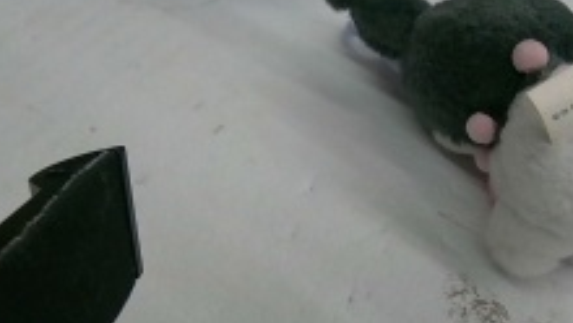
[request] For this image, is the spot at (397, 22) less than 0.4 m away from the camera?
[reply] yes
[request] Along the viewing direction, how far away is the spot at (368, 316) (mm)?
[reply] 159 mm
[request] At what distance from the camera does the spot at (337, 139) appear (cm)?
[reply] 20.4 cm
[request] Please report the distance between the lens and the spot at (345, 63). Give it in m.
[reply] 0.231 m
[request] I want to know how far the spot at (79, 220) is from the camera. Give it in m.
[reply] 0.076 m
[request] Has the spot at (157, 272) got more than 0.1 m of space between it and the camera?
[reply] yes
